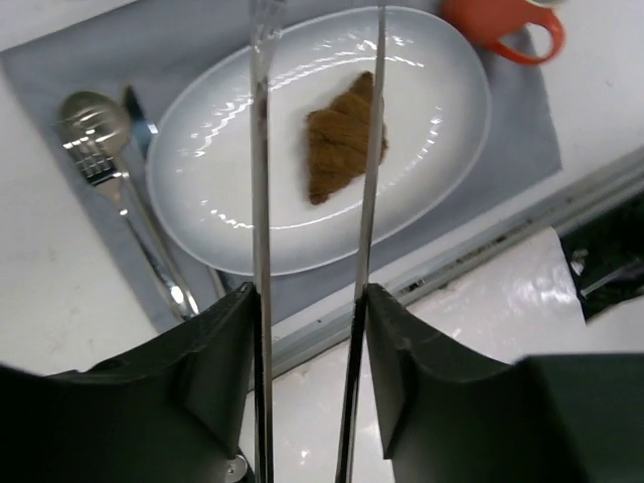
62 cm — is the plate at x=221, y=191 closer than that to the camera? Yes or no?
Yes.
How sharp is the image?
The image is somewhat soft and blurry.
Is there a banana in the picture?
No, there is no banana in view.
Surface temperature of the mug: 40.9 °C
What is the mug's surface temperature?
The mug's surface temperature is 40.9 °C.
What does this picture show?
A gripper with two thin metal fingers reaches over a white oval plate holding a brown croissant-like item, with cutlery and a reddish-orange mug nearby on a grey mat.
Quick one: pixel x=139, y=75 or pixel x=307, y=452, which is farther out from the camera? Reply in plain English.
In terms of distance to the camera, between pixel x=307, y=452 and pixel x=139, y=75 the larger belongs to pixel x=307, y=452.
